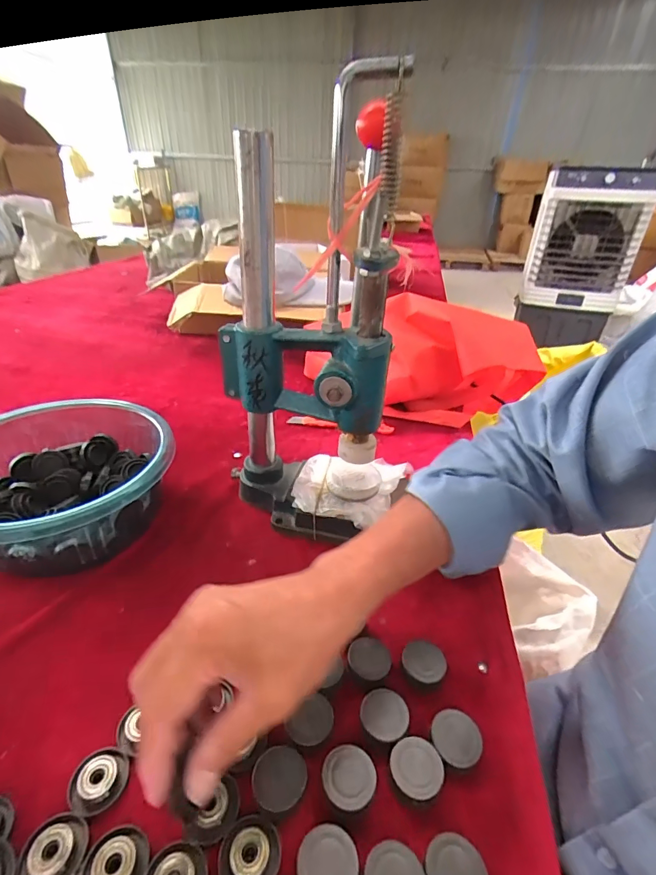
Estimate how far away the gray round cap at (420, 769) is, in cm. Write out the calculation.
Endpoints: (416, 736), (416, 802)
Real size ~ 4.2 cm
Apparent size = 802 - 736 = 66 px
Focal length ~ 410 px
Depth = focal length * real size / apparent size = 410 * 4.2 / 66 = 26.1 cm
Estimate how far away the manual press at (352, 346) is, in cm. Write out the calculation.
Endpoints: (365, 57), (325, 541)
Real size ~ 46.9 cm
Apparent size = sqrt((365 - 325)**2 + (541 - 57)**2) = 486 px
Depth = focal length * real size / apparent size = 410 * 46.9 / 486 = 39.6 cm
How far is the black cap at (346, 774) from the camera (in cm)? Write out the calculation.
Endpoints: (349, 744), (349, 813)
Real size ~ 4.3 cm
Apparent size = 813 - 744 = 69 px
Depth = focal length * real size / apparent size = 410 * 4.3 / 69 = 25.6 cm
